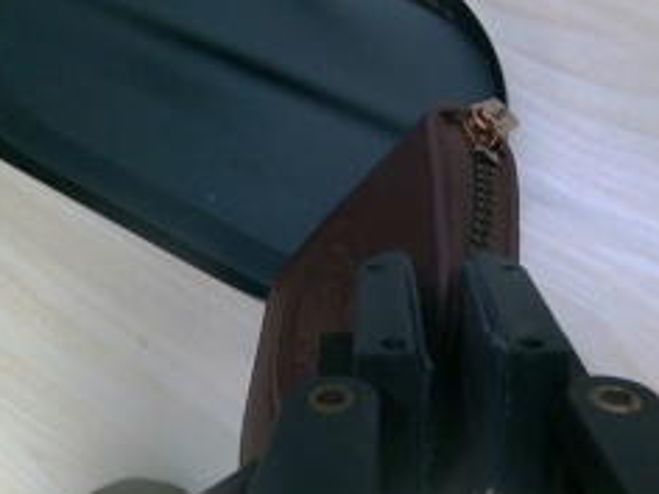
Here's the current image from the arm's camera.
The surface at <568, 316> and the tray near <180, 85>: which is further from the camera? Farther: the tray near <180, 85>
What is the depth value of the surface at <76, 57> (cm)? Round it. Roughly 32cm from the viewpoint.
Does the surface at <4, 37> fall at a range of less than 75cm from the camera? yes
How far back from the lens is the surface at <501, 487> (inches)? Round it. The camera is 3in from the surface at <501, 487>.
